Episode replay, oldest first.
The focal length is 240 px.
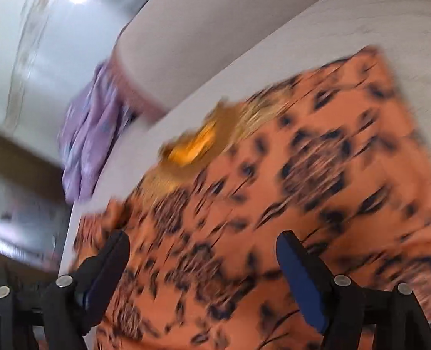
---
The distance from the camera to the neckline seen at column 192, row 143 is 354 millimetres.
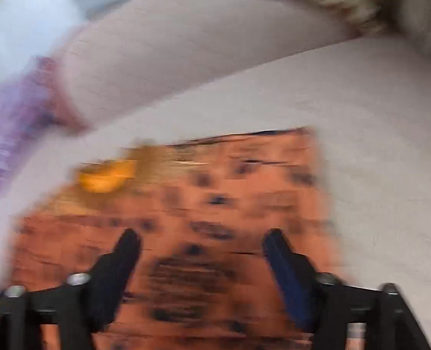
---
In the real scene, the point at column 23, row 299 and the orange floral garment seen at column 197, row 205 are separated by 181 millimetres, point to point.
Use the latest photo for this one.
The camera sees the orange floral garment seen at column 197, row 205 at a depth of 230 millimetres.
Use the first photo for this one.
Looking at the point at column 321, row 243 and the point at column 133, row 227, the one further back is the point at column 133, row 227.
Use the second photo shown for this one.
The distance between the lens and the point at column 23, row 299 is 56 millimetres.
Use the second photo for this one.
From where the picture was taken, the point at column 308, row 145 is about 219 millimetres away.
